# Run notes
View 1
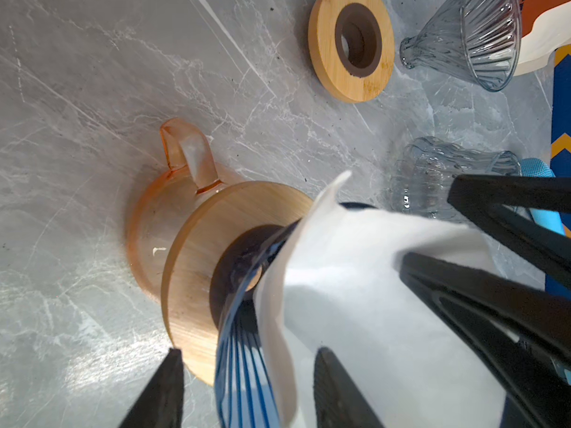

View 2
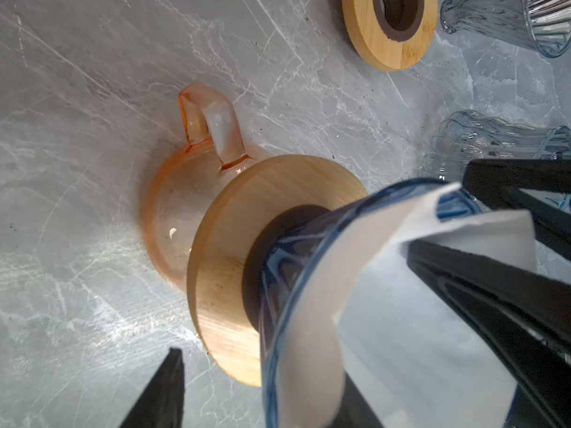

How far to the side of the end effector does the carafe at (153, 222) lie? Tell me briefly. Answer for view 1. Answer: It comes to 0.067 m left.
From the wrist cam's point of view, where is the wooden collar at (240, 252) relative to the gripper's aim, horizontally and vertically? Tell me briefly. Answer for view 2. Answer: It needs 0.003 m left and 0.009 m up.
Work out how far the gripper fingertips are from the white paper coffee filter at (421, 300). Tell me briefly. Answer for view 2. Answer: Estimated at 0.077 m.
